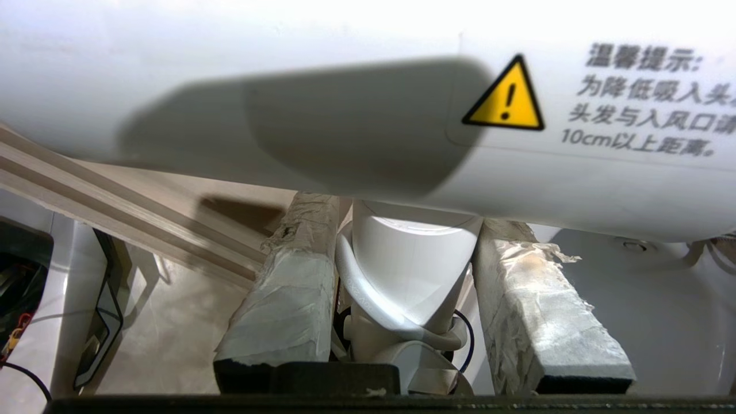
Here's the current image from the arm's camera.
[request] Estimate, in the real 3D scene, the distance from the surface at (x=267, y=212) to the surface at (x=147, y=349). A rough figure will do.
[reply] My estimate is 54 cm.
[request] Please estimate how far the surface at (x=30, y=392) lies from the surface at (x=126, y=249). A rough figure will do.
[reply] About 32 cm.
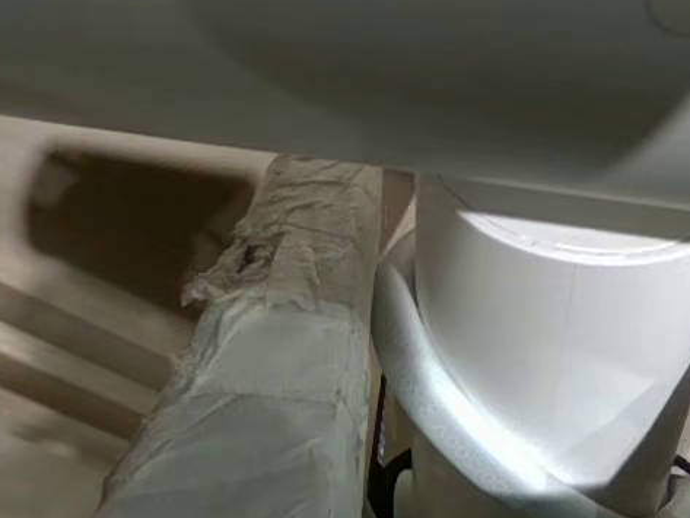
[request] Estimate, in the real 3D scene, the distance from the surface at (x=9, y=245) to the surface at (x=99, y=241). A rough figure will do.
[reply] My estimate is 6 cm.
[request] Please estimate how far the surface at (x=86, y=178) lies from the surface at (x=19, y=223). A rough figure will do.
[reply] About 5 cm.
